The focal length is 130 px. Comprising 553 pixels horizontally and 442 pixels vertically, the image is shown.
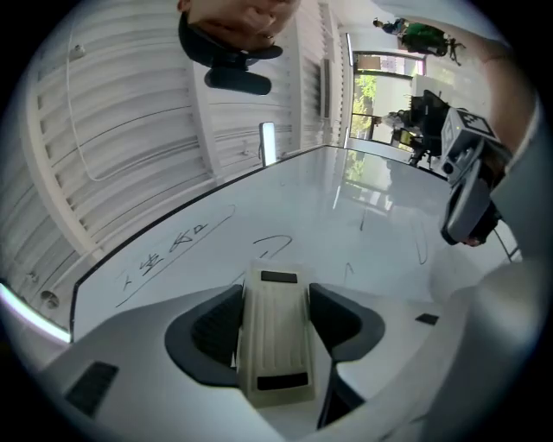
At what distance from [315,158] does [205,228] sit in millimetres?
494

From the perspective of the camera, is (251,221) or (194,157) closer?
(251,221)

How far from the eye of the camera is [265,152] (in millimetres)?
1405

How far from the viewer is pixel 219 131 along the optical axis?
1243 mm

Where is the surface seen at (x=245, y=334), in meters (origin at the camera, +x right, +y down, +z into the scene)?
(-0.019, 0.077, 0.069)

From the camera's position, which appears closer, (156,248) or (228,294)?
(228,294)

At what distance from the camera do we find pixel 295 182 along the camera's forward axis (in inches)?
13.02

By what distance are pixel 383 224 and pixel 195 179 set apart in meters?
1.58

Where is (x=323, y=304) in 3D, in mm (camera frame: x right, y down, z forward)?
(30, 54, 70)

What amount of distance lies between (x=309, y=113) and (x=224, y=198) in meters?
3.17

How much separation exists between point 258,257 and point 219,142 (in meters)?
1.59

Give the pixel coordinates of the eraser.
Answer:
[275,354]

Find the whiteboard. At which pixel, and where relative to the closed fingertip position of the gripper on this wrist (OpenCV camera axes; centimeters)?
(346, 232), offset (10.1, -3.2, 7.4)

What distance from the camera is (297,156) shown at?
1.741ft

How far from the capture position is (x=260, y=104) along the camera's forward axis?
1.44m

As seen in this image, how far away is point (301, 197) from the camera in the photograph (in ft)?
0.89

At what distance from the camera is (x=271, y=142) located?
1.40 meters

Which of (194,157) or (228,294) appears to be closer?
(228,294)

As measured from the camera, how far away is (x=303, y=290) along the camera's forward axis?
0.305 feet
